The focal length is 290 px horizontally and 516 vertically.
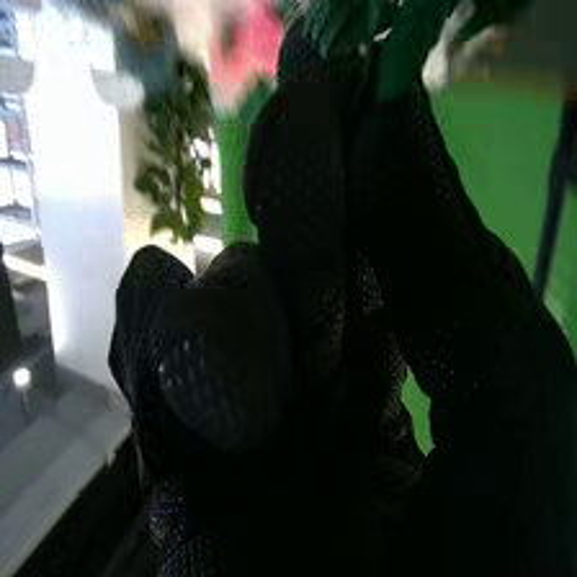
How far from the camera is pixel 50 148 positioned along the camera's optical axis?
2714 millimetres

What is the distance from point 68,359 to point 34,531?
1074mm

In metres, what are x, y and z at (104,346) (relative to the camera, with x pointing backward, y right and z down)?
(-3.042, -1.970, 0.356)

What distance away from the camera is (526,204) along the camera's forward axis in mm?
1094

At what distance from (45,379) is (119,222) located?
1.80m

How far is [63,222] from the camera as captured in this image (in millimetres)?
2848

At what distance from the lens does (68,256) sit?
9.550ft

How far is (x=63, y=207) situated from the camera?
110.82 inches

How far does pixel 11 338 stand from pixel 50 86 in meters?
2.52

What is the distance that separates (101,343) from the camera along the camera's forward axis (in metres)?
3.04

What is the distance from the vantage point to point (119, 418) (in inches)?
128.04

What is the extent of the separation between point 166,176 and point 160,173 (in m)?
0.06

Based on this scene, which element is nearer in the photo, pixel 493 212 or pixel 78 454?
pixel 493 212

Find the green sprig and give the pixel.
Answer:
(405, 45)

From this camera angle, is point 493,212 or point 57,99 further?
point 57,99

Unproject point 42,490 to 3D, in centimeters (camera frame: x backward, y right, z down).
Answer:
(-262.2, -226.0, 104.5)

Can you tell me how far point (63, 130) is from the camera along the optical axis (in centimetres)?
265.6
